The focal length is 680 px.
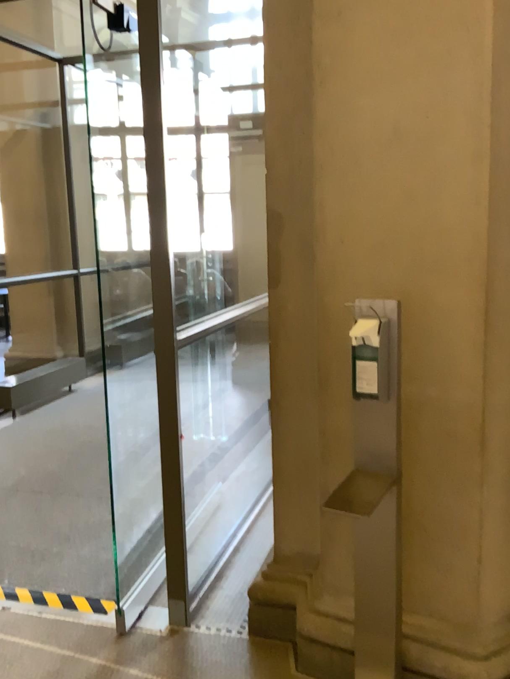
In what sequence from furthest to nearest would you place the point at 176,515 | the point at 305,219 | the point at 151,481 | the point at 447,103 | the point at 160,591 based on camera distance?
the point at 151,481 > the point at 160,591 > the point at 176,515 > the point at 305,219 > the point at 447,103

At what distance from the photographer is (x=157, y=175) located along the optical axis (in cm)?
242

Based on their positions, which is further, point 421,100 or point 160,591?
point 160,591

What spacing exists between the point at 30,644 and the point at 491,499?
5.89 feet

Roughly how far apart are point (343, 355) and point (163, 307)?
0.75 meters

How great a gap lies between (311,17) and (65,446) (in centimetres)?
360

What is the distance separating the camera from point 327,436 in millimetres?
2335

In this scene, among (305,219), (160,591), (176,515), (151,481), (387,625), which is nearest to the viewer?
(387,625)

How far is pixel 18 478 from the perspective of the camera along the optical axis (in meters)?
4.31

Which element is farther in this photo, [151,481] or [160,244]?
[151,481]

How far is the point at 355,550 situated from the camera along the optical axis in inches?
80.3

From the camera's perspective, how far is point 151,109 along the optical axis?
7.91 feet

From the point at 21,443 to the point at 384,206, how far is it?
3.75 m

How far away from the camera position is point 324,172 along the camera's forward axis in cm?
216

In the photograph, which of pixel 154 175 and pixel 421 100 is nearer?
pixel 421 100

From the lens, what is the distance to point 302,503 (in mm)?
2554

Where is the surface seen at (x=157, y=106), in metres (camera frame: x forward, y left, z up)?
(2.41, 0.35, 0.84)

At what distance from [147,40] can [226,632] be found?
2244 mm

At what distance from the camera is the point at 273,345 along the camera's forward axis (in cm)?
253

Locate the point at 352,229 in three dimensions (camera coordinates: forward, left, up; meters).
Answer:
(2.14, -0.31, 0.35)

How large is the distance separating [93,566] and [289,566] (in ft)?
3.50

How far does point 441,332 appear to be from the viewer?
6.71 feet

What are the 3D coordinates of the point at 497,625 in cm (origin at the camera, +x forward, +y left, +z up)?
(219, -78, -92)
